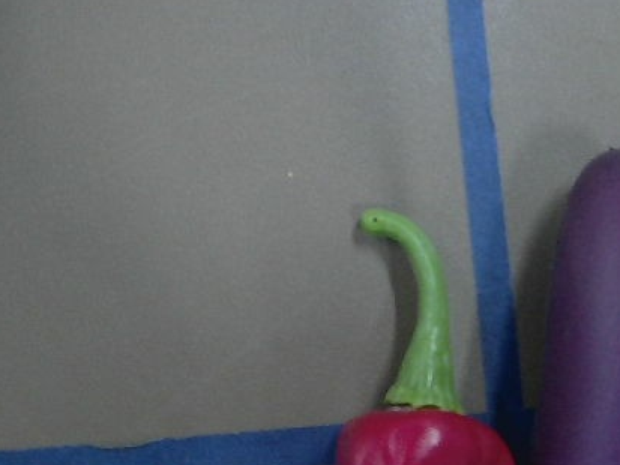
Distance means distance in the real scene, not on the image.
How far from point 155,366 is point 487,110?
109 mm

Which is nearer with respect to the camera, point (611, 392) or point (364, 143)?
point (611, 392)

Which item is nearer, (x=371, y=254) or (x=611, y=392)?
(x=611, y=392)

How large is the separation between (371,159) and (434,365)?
5.5 cm

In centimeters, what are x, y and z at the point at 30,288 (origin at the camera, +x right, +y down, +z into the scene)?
(-6.8, 1.4, 17.2)

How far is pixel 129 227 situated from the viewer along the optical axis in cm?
17.5

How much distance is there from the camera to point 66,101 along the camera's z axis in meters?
0.177

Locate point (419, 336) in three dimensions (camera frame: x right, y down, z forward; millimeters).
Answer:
(28, 26, 175)

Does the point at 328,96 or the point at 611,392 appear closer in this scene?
the point at 611,392

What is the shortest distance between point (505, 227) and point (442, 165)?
0.023 m

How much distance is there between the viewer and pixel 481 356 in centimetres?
18.0

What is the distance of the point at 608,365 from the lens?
0.506ft

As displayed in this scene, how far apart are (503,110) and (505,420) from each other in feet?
0.269

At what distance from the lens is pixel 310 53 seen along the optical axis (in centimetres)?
18.3

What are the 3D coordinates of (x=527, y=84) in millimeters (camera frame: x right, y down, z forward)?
(59, -40, 188)

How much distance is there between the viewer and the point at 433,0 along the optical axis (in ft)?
0.616

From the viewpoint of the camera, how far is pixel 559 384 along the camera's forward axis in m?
0.162

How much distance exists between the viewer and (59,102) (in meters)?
0.177

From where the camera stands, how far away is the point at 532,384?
0.591ft

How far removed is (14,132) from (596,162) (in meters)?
0.147

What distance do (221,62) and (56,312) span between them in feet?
0.247
